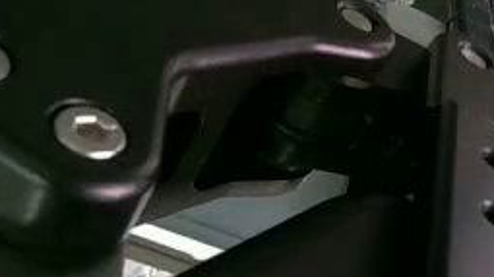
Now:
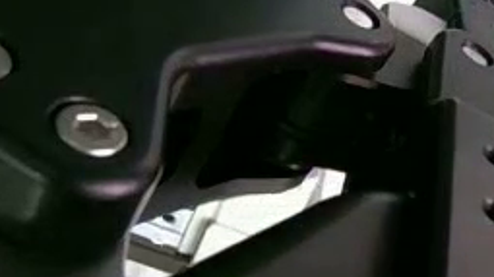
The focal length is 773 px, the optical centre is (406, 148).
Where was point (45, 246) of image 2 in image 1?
on the gripper
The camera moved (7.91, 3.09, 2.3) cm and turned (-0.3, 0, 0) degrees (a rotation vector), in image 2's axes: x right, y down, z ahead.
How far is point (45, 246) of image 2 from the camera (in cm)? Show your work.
In image 1: it moves with the camera, so can't triangulate
Depth ≈ 7.3 cm
